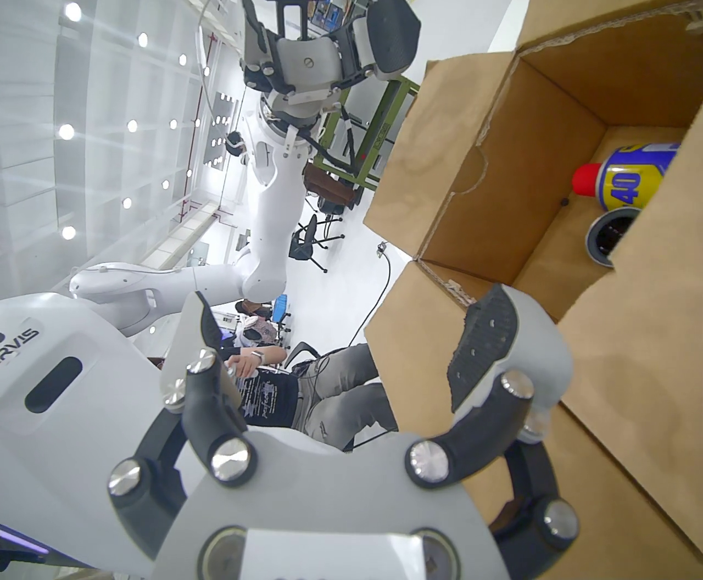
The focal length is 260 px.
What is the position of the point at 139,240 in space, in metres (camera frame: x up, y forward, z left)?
(0.884, 5.220, 4.205)

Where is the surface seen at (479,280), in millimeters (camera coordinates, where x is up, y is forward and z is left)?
(3, 339, -178)

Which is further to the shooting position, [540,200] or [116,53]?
[116,53]

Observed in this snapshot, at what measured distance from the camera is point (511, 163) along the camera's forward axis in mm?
284

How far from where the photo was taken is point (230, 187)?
18.714 ft

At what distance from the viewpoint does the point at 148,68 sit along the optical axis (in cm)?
414.5

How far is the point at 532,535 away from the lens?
0.175 feet

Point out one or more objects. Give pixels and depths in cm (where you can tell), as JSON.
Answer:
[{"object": "roll", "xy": [608, 236], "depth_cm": 20.5}, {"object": "can", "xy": [631, 175]}]

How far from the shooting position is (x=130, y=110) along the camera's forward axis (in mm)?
4163

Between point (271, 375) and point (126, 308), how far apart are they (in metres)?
0.75

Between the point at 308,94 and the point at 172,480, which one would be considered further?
the point at 308,94

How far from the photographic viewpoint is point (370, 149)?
1679 millimetres

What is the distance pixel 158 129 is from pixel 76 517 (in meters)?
6.52

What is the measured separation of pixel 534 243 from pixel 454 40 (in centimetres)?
265.2

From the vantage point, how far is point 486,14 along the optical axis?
169.8cm

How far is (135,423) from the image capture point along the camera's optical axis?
29.5 centimetres

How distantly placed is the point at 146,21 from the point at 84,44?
1.26 m

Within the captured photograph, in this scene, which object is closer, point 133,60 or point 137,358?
point 137,358
